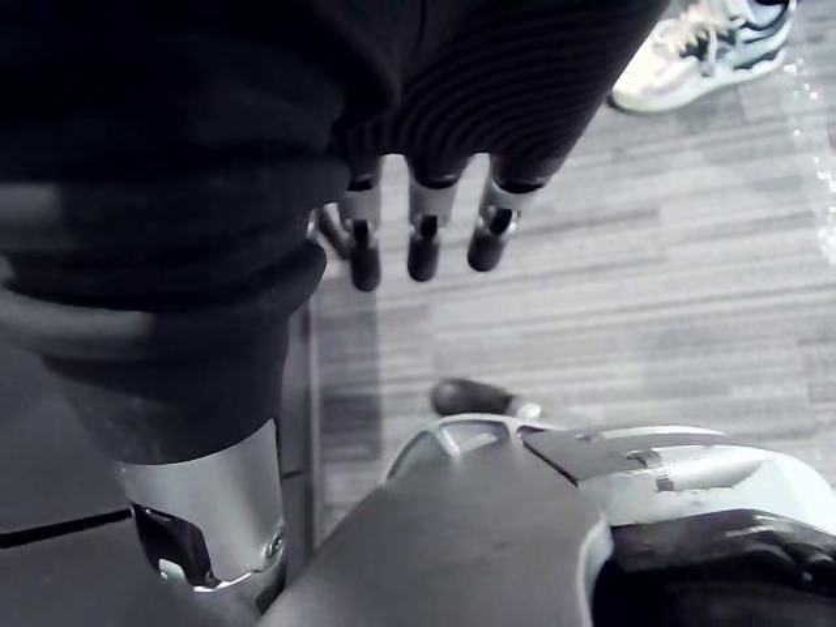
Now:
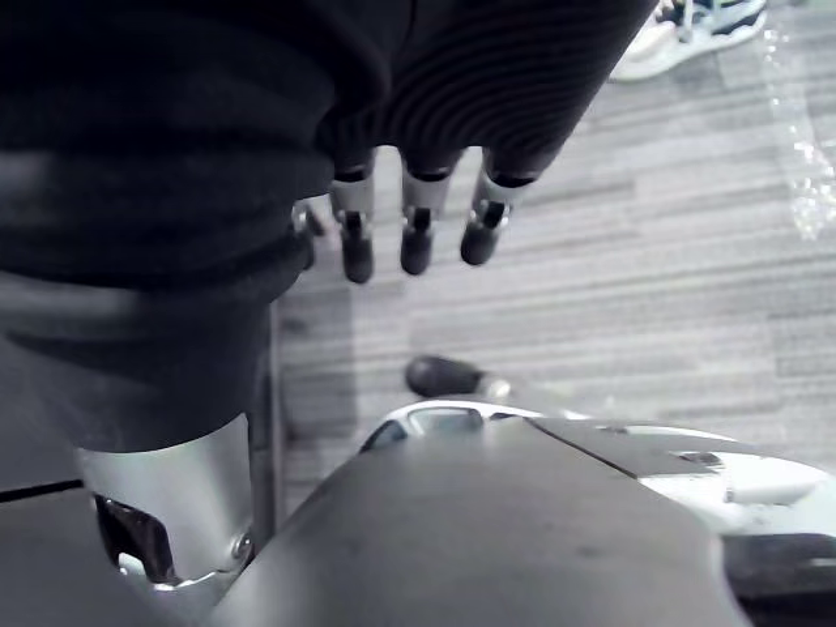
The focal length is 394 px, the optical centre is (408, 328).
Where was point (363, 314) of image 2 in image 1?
[388, 337]
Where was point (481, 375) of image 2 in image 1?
[510, 398]
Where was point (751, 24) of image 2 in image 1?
[771, 59]
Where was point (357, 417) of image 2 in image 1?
[383, 440]
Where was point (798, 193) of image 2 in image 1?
[823, 221]
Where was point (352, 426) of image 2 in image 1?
[378, 449]
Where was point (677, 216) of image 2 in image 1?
[703, 242]
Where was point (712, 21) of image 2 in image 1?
[734, 56]
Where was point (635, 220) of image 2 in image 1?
[661, 246]
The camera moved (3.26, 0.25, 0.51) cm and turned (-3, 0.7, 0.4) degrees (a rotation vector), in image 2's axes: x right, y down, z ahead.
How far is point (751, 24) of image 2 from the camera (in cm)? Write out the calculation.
Same point in image 1: (771, 59)
Lens distortion: too large to triangulate
Estimated depth ≈ 51.4 cm
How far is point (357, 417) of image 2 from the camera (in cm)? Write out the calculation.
Same point in image 1: (383, 440)
Lens distortion: small
With the camera's turn undone = (383, 440) rotated by (3, -0.7, -0.4) degrees = (379, 418)
Disparity in x = 379 - 357 = 22 px
Pixels from centre = 379 - 408 = -29 px
Depth = (focal length × move right - pixels from centre × move ahead) / disparity = (394 × 3.26 - (-29) × 0.51) / 22 = (1284.44 - (-14.79)) / 22 = 1299.23 / 22 = 59.1 cm
